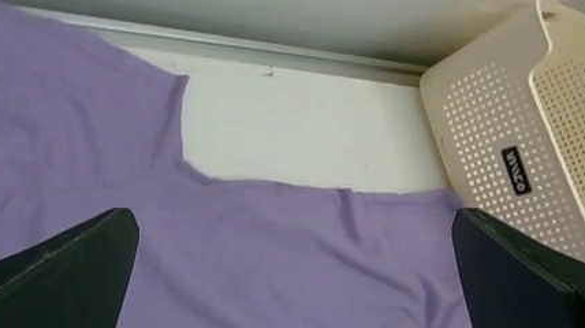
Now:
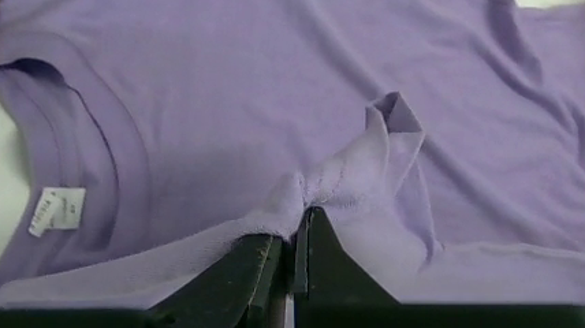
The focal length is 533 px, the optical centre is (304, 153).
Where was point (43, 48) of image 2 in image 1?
out of view
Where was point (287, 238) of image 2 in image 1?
moved
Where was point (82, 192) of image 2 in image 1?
out of view
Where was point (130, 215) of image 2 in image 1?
out of view
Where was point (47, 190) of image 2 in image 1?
out of view
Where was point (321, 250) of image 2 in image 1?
on the gripper
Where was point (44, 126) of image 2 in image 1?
out of view
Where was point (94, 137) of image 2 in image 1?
out of view
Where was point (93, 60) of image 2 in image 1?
out of view
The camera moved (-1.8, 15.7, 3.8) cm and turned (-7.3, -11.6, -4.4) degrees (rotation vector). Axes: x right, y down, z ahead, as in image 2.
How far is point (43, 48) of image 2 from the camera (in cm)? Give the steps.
Same point in image 1: out of view, so can't triangulate
Depth ~ 31.4 cm
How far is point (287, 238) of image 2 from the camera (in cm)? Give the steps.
Same point in image 1: it moved, so can't triangulate
Depth ~ 13.0 cm
